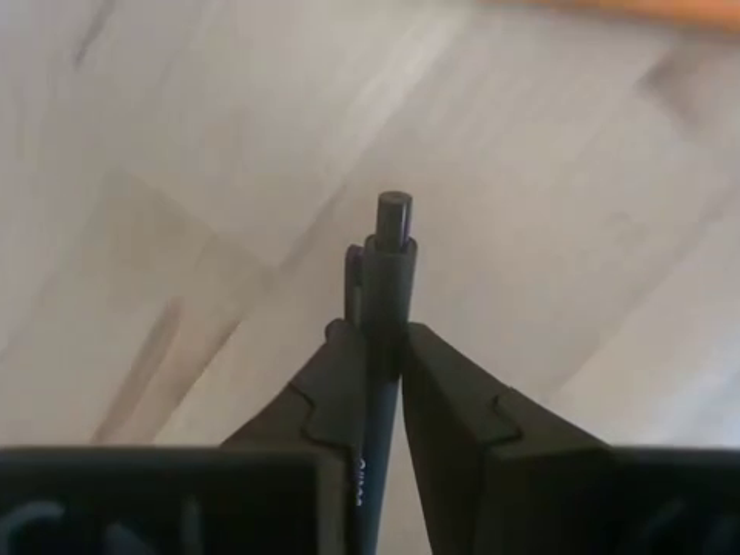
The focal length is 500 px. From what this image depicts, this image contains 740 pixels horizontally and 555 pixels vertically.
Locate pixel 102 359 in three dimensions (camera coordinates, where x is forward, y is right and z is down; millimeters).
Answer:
(128, -72, 22)

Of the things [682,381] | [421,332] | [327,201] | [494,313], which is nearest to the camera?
[421,332]

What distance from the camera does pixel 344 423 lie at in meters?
0.065

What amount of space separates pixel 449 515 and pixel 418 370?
0.023 m

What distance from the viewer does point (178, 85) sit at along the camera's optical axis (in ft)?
0.368

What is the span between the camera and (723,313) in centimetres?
16.5

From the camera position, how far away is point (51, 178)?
11.2 cm

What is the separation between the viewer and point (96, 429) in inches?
5.28

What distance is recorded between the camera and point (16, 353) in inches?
4.84

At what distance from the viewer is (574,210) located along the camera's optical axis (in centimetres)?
14.3

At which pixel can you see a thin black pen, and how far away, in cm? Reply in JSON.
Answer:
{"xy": [386, 293], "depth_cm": 9.4}

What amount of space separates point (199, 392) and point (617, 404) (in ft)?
0.434

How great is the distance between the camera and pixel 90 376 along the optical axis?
12.9 cm

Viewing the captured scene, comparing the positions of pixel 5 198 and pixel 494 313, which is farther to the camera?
pixel 494 313

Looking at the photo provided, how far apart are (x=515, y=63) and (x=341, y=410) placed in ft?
0.333

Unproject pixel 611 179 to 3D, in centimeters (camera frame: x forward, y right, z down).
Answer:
(14.3, 6.6, -2.7)

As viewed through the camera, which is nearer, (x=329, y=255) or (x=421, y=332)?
(x=421, y=332)

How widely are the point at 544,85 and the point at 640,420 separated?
0.375 ft
